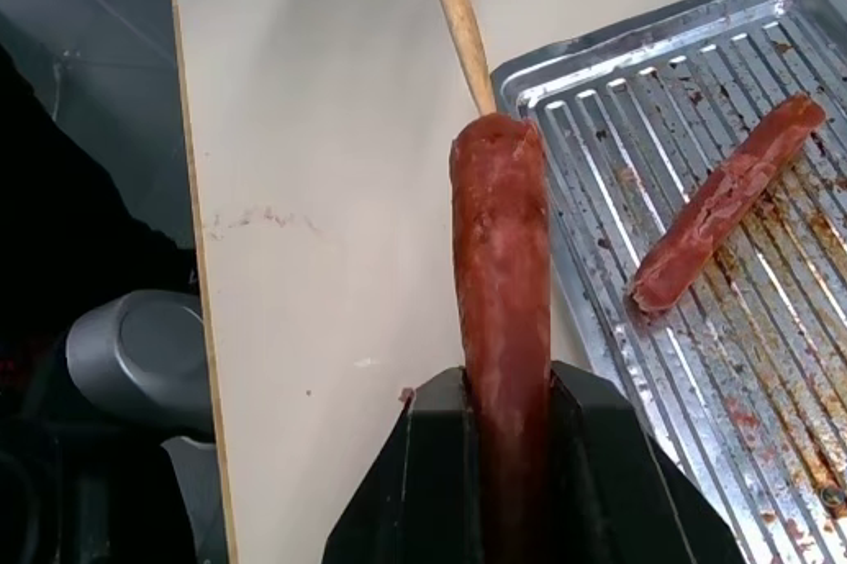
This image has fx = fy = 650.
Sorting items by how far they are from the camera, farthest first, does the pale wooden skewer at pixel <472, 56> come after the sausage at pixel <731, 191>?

Yes

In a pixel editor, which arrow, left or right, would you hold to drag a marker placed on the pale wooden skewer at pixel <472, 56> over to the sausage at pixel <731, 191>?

Right

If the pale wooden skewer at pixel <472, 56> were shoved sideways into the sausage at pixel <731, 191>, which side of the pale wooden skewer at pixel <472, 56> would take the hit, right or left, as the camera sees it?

Right

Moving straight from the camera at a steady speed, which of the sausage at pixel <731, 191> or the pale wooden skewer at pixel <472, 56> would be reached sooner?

The pale wooden skewer

